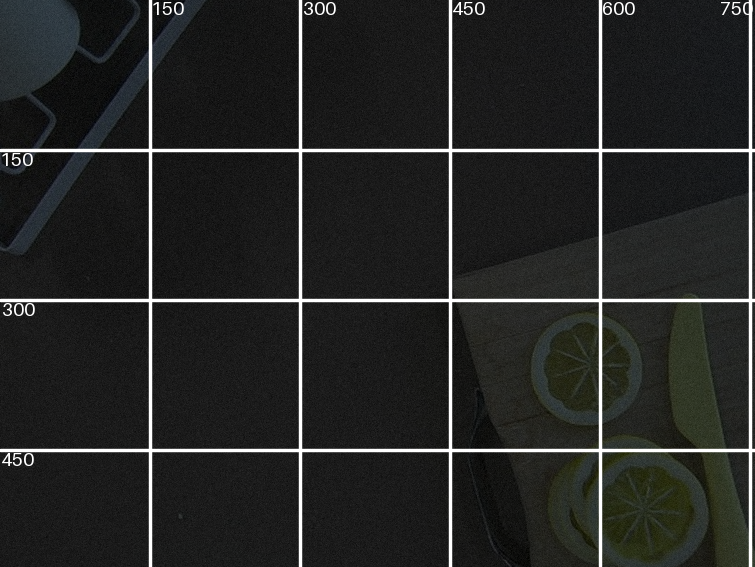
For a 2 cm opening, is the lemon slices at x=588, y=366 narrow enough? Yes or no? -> no
